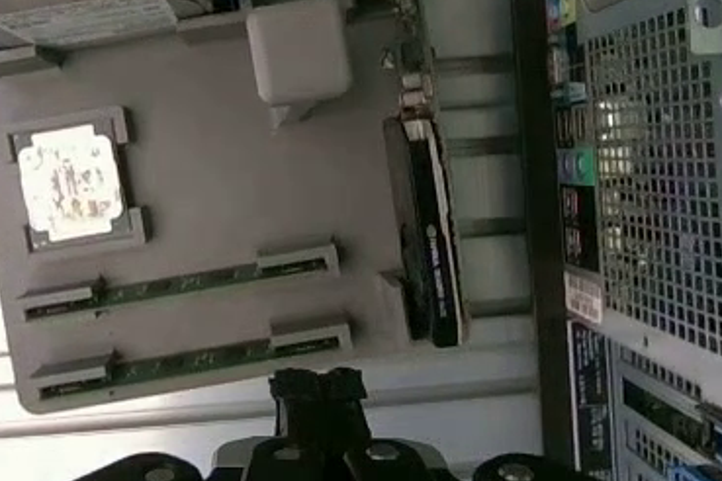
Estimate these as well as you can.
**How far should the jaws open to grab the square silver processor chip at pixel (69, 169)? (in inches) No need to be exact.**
2 in

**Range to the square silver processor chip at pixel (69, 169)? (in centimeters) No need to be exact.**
35 cm

